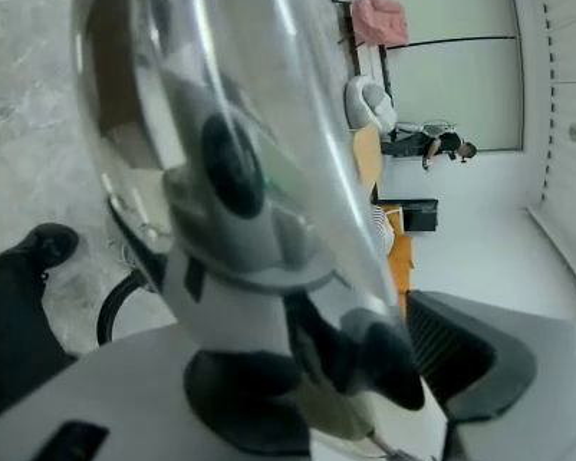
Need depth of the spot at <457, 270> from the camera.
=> Estimated at 209.3 cm.
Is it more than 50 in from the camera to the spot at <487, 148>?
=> yes
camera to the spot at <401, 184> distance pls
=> Depth: 314.3 cm.
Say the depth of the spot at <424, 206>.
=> The depth is 236.7 cm.
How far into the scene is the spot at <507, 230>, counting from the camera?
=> Its depth is about 211.7 cm.
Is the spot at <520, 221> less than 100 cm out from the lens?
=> no
